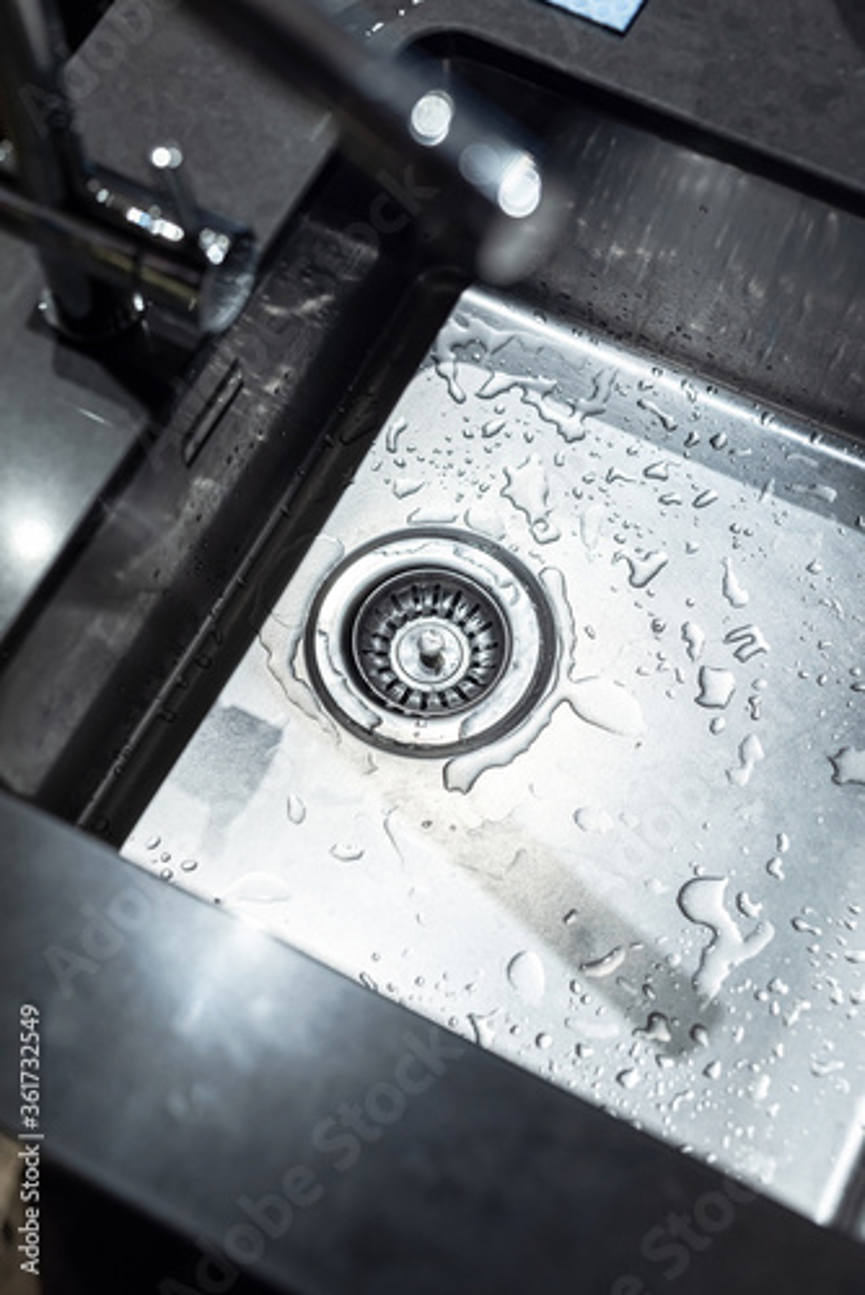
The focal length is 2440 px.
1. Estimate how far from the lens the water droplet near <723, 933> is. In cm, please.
105.3cm
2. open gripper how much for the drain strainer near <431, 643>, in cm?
11.2cm
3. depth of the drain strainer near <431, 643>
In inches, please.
43.7in
